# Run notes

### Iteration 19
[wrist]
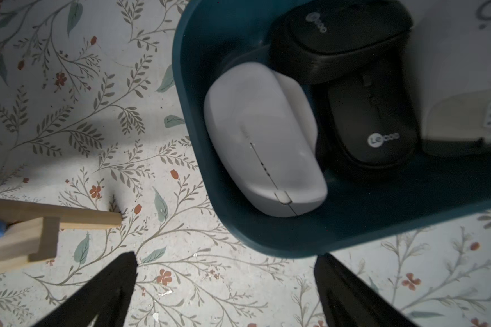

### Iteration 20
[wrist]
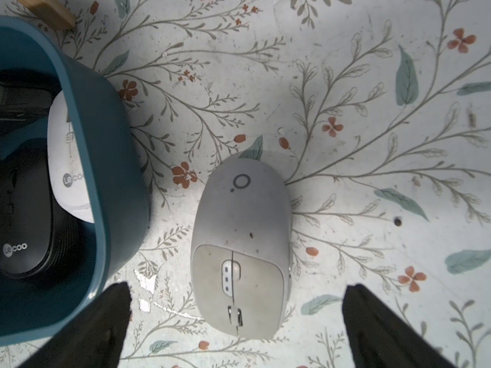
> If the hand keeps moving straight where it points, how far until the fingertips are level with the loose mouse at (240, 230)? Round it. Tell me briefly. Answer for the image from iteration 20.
The loose mouse at (240, 230): 0.05 meters.
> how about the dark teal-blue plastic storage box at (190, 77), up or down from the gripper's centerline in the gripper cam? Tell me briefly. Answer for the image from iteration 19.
In the picture, up.
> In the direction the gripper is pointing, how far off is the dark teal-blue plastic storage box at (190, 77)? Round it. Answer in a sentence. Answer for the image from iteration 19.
It's 0.07 meters.
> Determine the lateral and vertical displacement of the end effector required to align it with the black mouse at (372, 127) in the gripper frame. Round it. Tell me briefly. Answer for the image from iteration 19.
0.10 meters to the right and 0.04 meters up, roughly.
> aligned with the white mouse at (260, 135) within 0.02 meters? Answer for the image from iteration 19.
no
